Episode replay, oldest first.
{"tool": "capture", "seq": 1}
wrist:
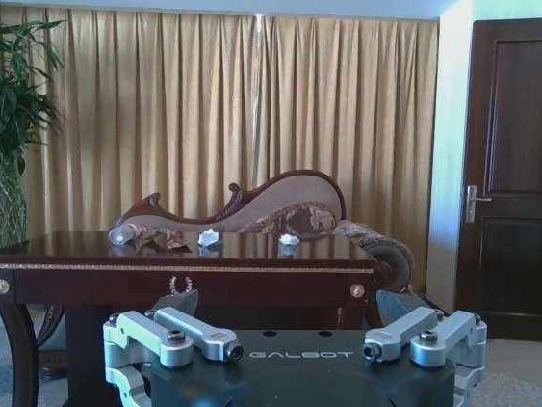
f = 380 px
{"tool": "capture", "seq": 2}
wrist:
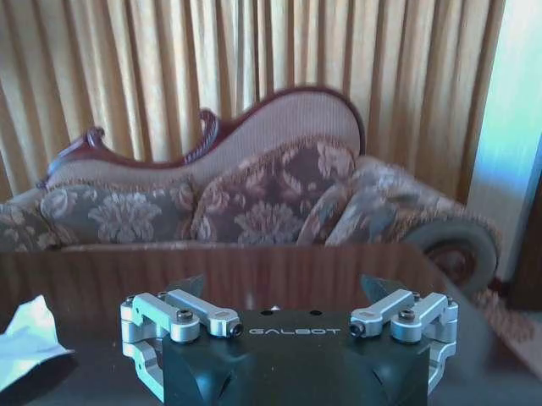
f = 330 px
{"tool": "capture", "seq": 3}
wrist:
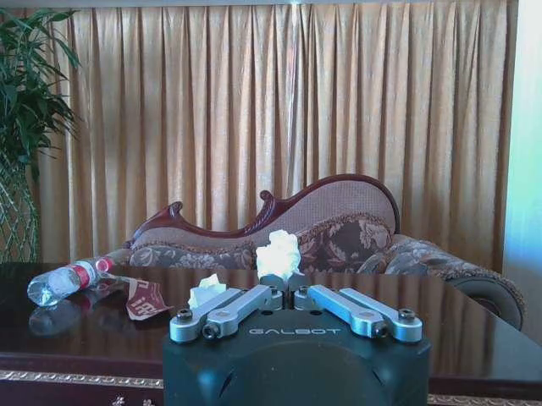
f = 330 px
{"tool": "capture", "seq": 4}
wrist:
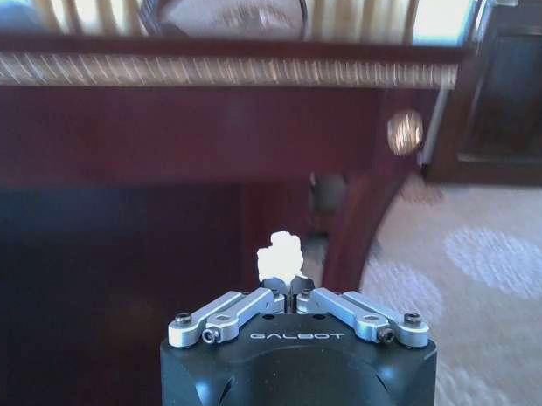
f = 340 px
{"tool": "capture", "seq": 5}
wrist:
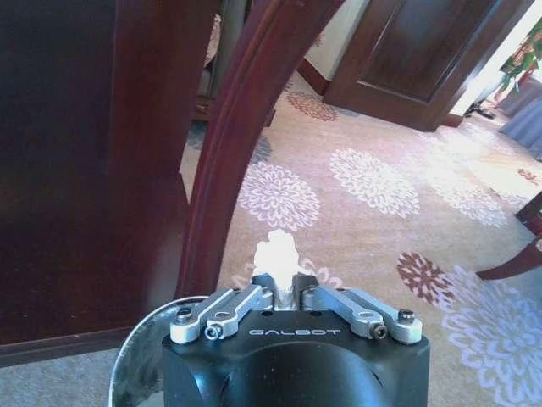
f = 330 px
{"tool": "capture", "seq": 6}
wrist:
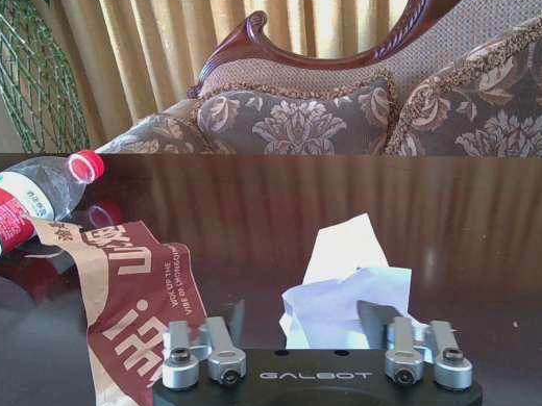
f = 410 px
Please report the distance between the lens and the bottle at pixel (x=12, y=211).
0.33 meters
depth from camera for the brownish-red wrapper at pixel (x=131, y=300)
0.25 meters
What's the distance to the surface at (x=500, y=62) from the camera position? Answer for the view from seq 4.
1.63 meters
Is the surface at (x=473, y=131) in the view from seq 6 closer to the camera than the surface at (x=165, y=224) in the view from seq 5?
Nope
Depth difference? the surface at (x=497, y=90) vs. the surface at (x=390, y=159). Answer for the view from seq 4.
1.25 meters
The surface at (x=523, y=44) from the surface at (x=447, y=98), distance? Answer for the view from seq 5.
1.19 meters
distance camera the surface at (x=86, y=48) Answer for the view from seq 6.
2.43 meters
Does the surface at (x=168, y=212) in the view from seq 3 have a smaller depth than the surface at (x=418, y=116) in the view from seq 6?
Nope
